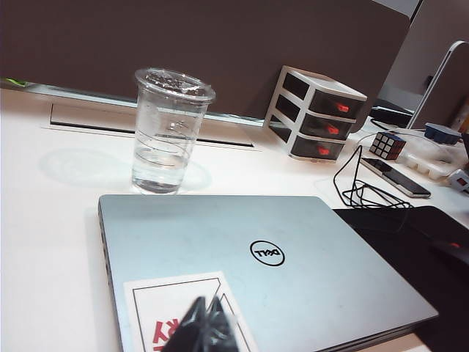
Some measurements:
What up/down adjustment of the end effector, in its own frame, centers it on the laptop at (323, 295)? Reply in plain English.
Move 182 mm down.

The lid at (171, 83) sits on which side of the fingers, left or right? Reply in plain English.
Should be left.

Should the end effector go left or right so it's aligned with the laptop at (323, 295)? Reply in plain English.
Right for the laptop at (323, 295).

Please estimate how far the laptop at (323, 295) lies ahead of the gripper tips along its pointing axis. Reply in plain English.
Approx. 168 mm.

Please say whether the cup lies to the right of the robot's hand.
No

